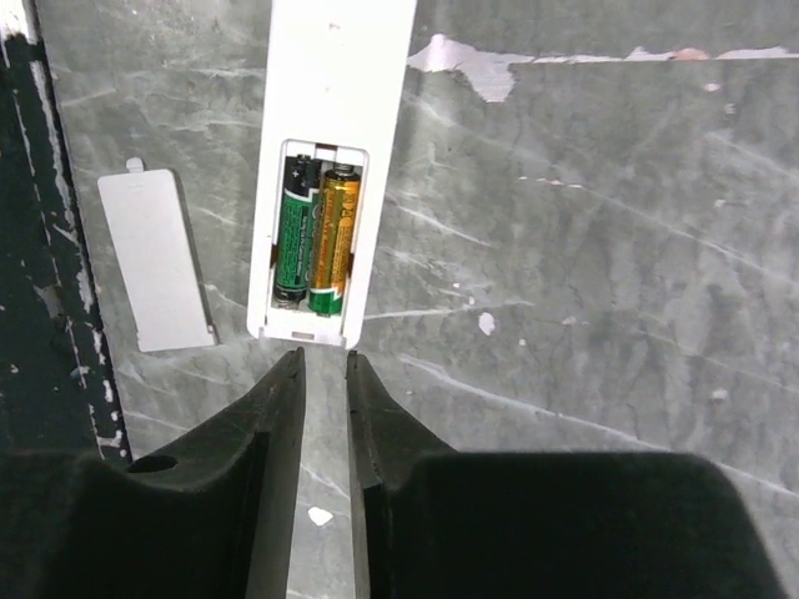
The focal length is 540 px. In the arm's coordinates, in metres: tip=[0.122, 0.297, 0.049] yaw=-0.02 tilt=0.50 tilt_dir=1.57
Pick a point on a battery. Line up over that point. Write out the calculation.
Battery: at (336, 217)
Going straight down, the gripper lands at: (326, 333)
Error right in the image: about 0.003 m
Error up in the image: about 0.037 m
Image right, in the arm's axes = (cos(yaw), sin(yaw)) = (cos(-0.02), sin(-0.02)) = (1.000, -0.020)
Image up, in the arm's axes = (-sin(yaw), cos(yaw)) = (0.020, 1.000)
Move = error right * image right + error up * image up = 0.003 * (1.000, -0.020) + 0.037 * (0.020, 1.000) = (0.004, 0.037) m
Goal = tip + move = (0.122, 0.297) + (0.004, 0.037) = (0.126, 0.334) m
Length of the move = sqrt(0.004^2 + 0.037^2) = 0.037 m
Lined up before the move (within 0.02 m)? 0.037 >= 0.02, so no
